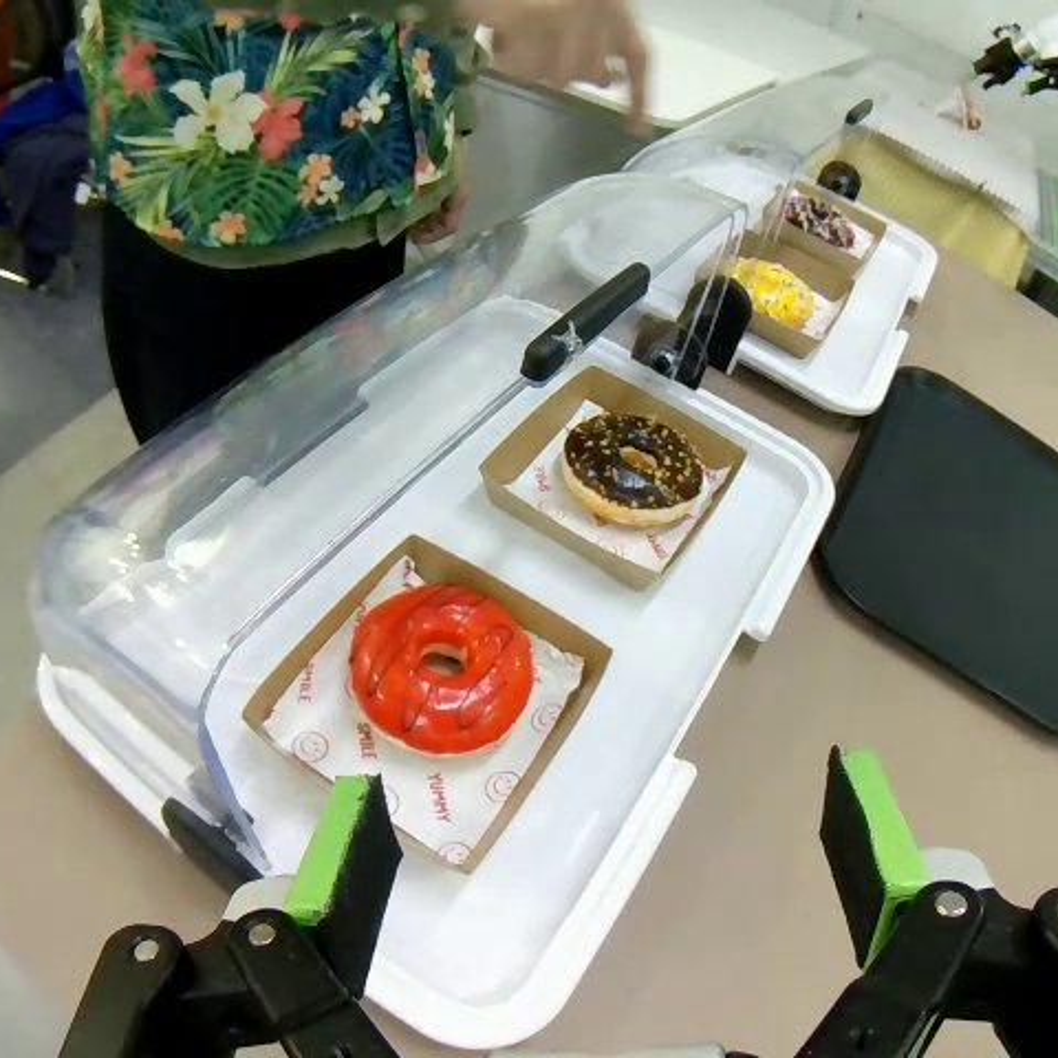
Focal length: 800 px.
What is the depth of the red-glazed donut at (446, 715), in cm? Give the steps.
Physical size ~ 9.1 cm
Edge pixels: (351, 671), (532, 671)
Size in pixels = 532 - 351 = 181 px
Distance from the camera = focal length * physical size / size in pixels = 800 * 9.1 / 181 = 40.2 cm
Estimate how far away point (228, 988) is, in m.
0.085
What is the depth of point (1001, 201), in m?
1.346
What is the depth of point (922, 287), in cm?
81.1
